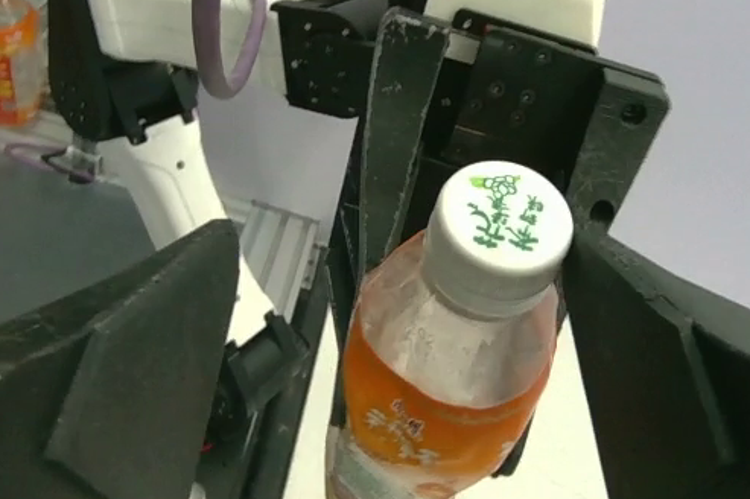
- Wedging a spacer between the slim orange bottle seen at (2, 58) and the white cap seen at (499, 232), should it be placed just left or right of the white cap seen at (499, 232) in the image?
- left
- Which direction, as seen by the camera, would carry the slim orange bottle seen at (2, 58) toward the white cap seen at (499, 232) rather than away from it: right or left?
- right
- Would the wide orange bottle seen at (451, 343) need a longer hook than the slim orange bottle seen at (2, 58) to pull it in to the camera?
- no
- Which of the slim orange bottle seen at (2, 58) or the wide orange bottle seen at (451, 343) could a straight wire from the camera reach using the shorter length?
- the wide orange bottle
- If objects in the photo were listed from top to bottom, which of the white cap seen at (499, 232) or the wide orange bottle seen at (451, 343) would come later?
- the wide orange bottle
